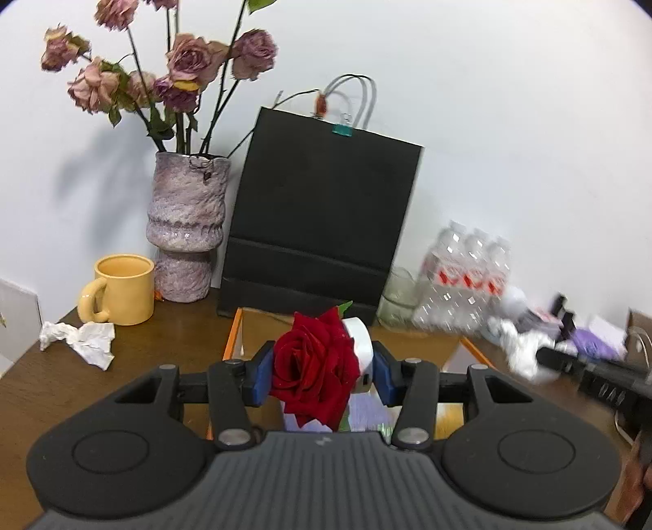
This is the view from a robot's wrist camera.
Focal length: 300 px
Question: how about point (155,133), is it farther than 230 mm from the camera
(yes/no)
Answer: Yes

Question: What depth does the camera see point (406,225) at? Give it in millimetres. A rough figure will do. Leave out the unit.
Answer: 572

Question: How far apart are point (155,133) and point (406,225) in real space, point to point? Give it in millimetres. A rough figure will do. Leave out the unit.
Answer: 469

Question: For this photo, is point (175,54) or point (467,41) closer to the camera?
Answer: point (175,54)

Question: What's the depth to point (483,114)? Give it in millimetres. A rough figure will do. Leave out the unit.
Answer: 498

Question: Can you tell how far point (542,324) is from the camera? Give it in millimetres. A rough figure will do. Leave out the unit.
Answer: 595

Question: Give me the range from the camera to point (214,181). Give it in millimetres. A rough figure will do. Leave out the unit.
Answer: 420

